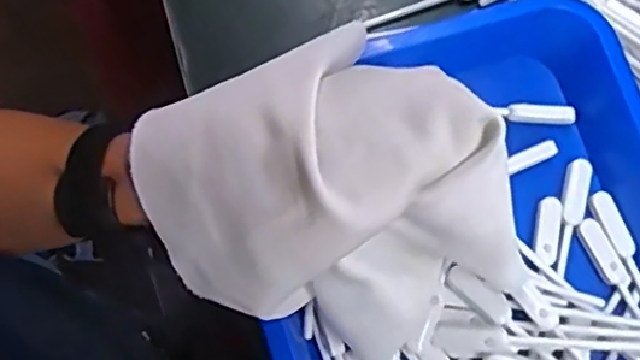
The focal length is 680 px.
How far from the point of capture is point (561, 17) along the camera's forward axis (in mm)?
434

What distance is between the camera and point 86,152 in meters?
0.358

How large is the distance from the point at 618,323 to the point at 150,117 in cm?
30.7

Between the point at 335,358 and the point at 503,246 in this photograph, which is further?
the point at 335,358

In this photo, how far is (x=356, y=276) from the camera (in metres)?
0.365

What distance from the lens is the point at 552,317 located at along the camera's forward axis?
423mm

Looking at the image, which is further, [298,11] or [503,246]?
[298,11]

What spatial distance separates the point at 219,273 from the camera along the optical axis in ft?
1.140

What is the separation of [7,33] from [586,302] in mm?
1062

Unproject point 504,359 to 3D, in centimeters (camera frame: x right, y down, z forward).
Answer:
(11.2, 10.9, 41.8)

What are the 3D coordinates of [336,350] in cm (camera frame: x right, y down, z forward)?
(1.0, 10.4, 42.0)

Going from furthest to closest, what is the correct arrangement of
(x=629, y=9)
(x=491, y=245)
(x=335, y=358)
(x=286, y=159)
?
(x=629, y=9) > (x=335, y=358) > (x=491, y=245) > (x=286, y=159)

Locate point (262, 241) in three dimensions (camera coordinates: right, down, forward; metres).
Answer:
(-0.027, 0.029, 0.321)

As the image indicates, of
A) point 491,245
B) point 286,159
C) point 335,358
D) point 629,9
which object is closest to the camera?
point 286,159

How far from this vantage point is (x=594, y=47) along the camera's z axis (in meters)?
0.440

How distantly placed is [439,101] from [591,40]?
7.64 inches

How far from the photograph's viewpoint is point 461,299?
1.407 ft

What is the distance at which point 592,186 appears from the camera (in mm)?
460

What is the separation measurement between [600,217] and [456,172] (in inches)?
7.45

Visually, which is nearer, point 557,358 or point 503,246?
point 503,246

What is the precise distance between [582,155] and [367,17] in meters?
0.173

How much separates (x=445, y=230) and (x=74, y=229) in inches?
7.73

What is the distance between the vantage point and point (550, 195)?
0.456 meters
